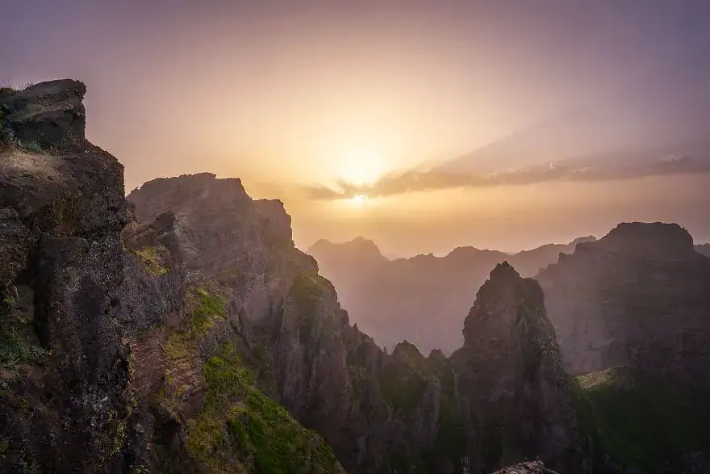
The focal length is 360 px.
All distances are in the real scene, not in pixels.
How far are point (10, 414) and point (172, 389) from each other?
18165 millimetres

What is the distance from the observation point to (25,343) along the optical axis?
1404 cm

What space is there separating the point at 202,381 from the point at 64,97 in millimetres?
25893

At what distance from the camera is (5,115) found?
2059cm

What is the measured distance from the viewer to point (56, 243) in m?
15.8

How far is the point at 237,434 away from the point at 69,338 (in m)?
27.6

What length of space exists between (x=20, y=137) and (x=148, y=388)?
17535 millimetres

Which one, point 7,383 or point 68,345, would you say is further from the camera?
point 68,345

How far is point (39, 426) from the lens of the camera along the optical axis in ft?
43.9

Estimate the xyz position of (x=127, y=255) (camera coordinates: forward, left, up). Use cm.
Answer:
(2773, 1757, -144)

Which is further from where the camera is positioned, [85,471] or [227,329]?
[227,329]

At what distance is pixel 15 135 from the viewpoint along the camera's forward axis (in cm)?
1962

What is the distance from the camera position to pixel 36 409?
527 inches

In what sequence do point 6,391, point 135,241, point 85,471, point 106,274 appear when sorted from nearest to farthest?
point 6,391
point 85,471
point 106,274
point 135,241

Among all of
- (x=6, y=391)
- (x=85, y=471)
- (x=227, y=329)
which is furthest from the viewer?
(x=227, y=329)

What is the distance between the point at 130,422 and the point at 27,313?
8456 millimetres

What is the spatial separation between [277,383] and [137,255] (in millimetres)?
58001

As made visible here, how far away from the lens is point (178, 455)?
26078mm

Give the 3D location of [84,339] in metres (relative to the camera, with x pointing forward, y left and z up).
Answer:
(16.06, 12.13, -4.59)

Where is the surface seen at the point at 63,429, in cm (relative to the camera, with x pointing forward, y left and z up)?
(1427, 1161, -767)

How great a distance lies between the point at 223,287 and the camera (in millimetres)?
74188

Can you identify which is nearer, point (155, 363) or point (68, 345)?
point (68, 345)

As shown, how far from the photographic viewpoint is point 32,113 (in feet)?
68.6
